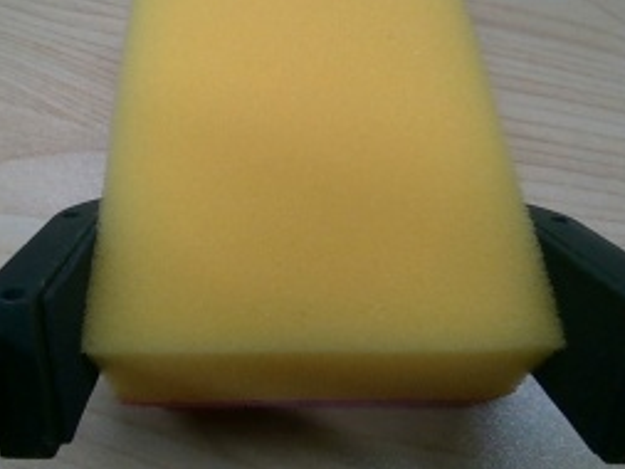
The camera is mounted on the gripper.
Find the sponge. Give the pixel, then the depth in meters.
column 312, row 151, 0.082 metres
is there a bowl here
No.
